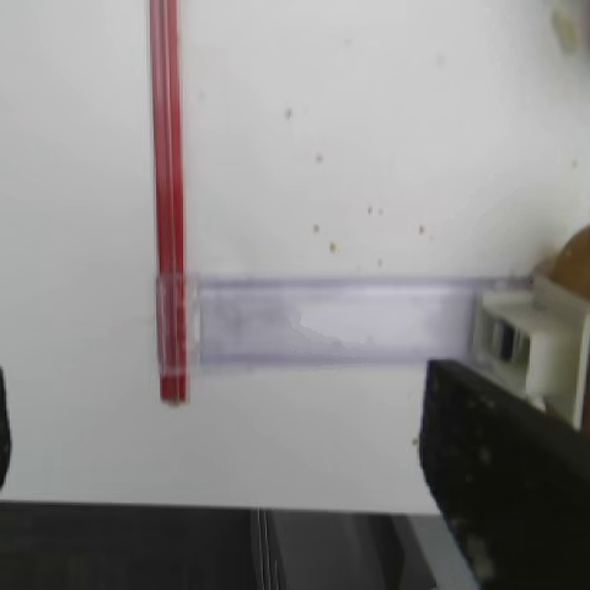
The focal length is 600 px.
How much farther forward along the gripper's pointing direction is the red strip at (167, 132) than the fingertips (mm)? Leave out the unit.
125
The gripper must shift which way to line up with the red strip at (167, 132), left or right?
left
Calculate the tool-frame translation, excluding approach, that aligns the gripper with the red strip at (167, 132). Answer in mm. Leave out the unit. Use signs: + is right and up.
-16, 35
